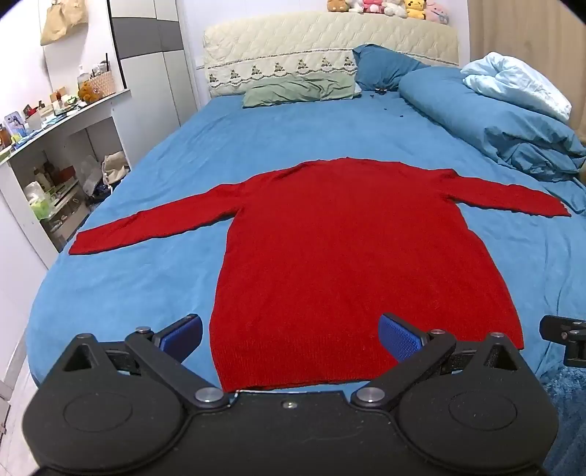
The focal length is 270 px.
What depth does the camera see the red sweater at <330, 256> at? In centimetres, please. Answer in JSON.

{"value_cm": 38.2}

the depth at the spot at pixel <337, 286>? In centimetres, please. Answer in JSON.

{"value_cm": 34.2}

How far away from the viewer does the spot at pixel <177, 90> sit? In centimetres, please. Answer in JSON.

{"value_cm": 136.9}

